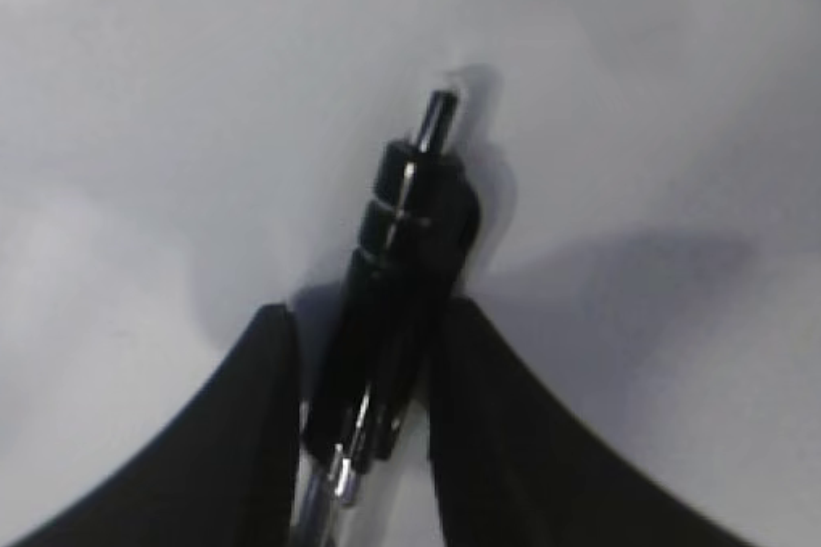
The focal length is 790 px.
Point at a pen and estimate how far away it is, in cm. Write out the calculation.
Position in the image: (420, 222)
Endpoints: (339, 322), (425, 350)
Size in the image = sqrt((425 - 339)^2 + (350 - 322)^2) = 90 px
True size ≈ 1.3 cm
Distance = focal length * true size / size in the image = 790 * 1.3 / 90 = 11.4 cm
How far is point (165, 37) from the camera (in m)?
0.115
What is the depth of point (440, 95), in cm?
11.0
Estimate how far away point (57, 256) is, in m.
0.125
